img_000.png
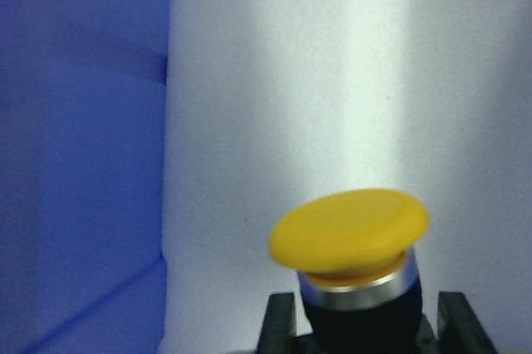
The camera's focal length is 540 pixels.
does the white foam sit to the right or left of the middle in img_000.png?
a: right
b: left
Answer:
a
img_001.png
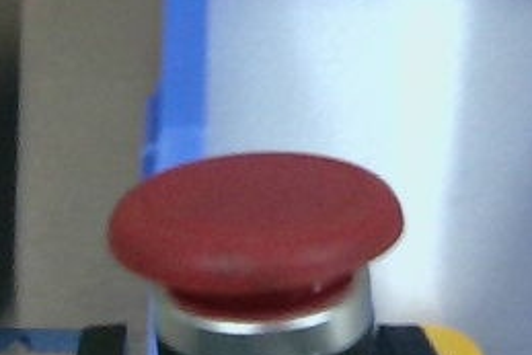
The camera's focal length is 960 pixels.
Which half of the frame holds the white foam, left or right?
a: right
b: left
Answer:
a
